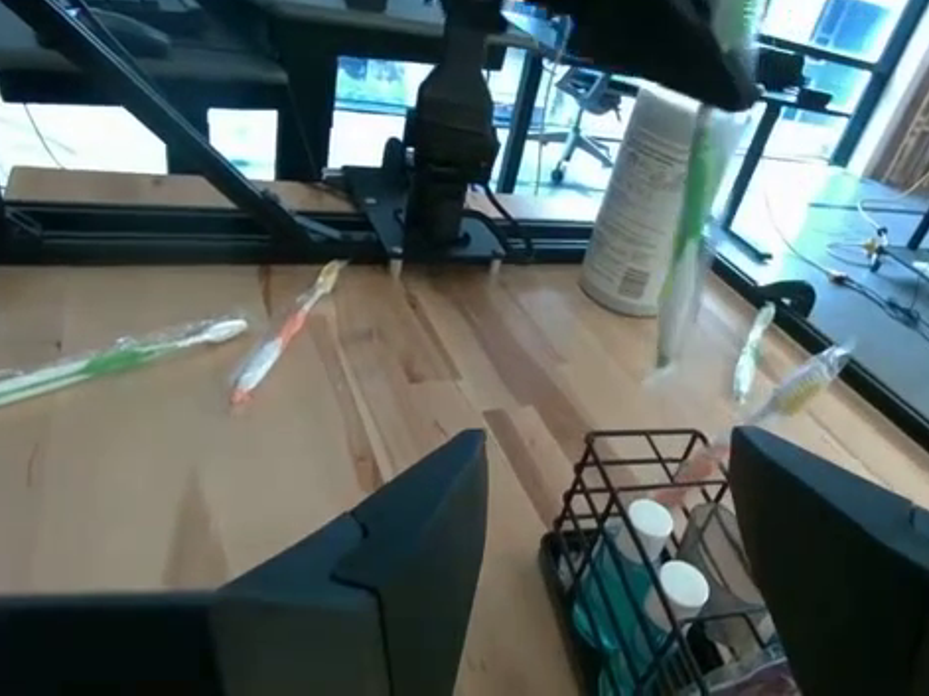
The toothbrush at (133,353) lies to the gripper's left.
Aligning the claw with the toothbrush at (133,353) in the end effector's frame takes 30 centimetres to the left and 10 centimetres down.
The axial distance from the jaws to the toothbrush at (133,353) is 30 centimetres.
